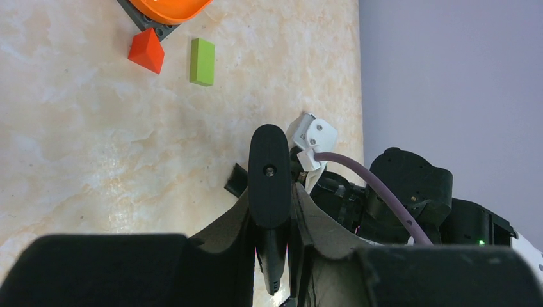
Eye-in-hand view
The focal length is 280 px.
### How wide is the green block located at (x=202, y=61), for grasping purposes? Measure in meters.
about 0.029 meters

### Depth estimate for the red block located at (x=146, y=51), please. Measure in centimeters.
about 25.3 centimeters

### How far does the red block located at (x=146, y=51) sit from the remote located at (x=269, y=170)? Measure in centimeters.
about 21.7 centimeters

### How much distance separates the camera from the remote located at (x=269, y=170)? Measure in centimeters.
about 10.0 centimeters

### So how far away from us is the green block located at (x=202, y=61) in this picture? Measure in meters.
about 0.322 meters

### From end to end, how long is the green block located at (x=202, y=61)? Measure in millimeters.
about 54 millimeters

